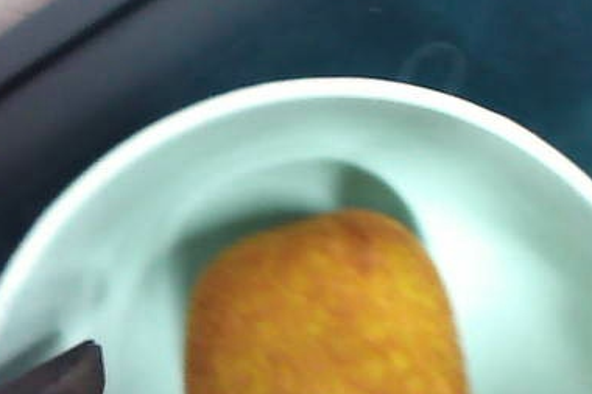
* **fingertips → the yellowish fruit:** 1.0 cm
